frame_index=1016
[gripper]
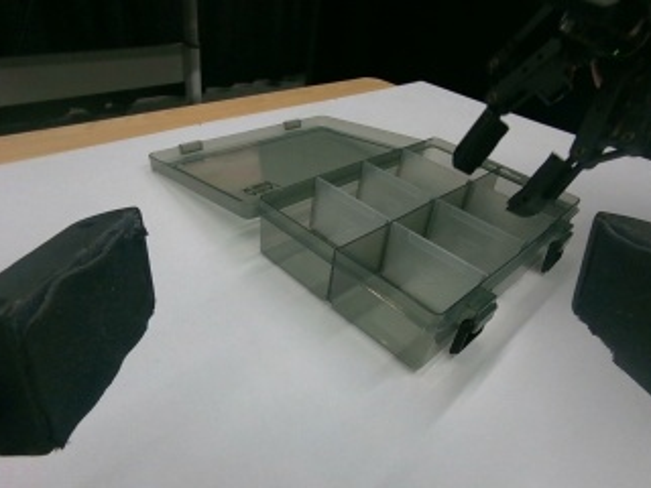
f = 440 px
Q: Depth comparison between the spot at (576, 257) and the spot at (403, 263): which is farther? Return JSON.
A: {"estimate": "spot at (576, 257)"}
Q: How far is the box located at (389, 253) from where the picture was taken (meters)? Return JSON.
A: {"estimate_m": 0.267}
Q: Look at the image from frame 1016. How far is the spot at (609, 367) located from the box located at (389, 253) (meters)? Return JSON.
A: {"estimate_m": 0.138}
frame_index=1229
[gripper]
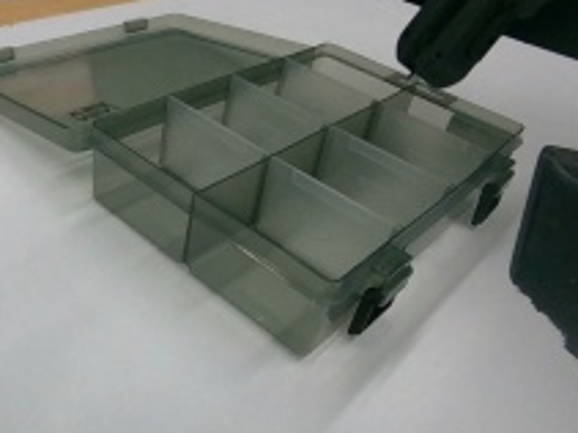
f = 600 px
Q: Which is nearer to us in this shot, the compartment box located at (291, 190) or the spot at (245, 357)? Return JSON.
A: {"estimate": "spot at (245, 357)"}
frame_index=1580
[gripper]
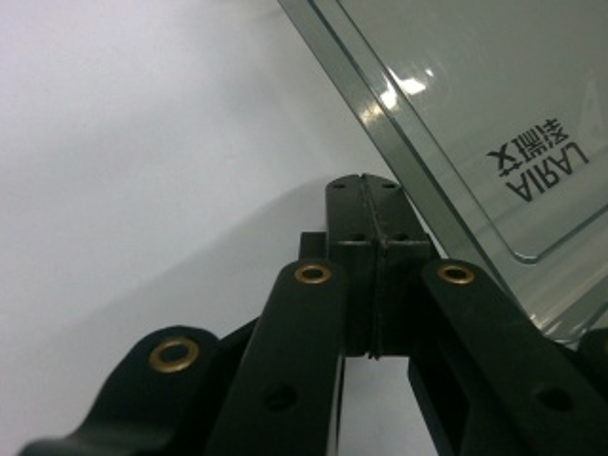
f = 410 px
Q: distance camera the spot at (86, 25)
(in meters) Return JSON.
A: {"estimate_m": 0.114}
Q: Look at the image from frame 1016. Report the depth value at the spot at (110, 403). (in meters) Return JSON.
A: {"estimate_m": 0.189}
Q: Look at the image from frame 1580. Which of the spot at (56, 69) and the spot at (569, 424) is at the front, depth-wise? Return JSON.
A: {"estimate": "spot at (569, 424)"}
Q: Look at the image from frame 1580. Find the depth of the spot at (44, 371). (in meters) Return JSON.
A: {"estimate_m": 0.089}
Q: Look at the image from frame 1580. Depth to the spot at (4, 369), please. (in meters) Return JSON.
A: {"estimate_m": 0.088}
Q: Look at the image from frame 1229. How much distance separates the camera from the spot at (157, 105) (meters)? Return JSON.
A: {"estimate_m": 0.280}
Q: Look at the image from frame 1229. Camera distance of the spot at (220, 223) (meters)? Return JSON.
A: {"estimate_m": 0.222}
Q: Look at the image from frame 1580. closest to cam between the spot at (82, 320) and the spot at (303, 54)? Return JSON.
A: {"estimate": "spot at (82, 320)"}
